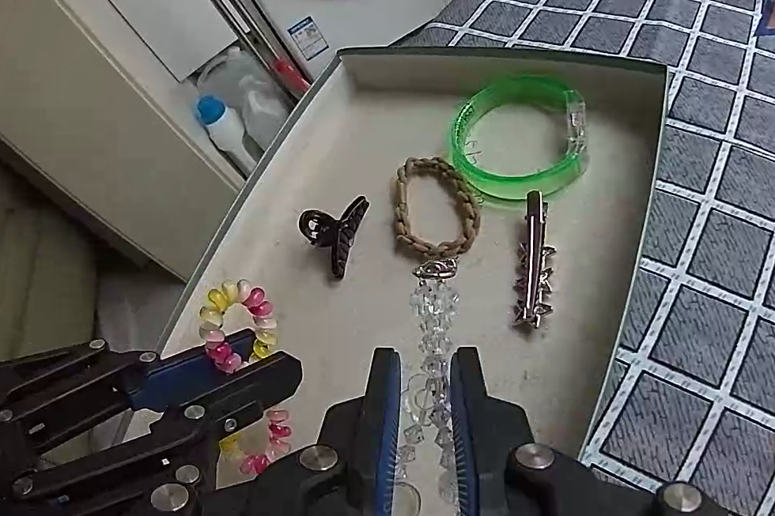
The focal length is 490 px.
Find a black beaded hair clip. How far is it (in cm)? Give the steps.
Position in the image: (326, 232)
Endpoints: (299, 219), (354, 239)
Size in the image = sqrt((354 - 299)**2 + (239 - 219)**2) = 59 px
True size ~ 3.0 cm
Depth = focal length * true size / size in the image = 490 * 3.0 / 59 = 24.9 cm
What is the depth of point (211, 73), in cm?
106.3
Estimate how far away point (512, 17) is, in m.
0.324
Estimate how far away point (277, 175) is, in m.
0.284
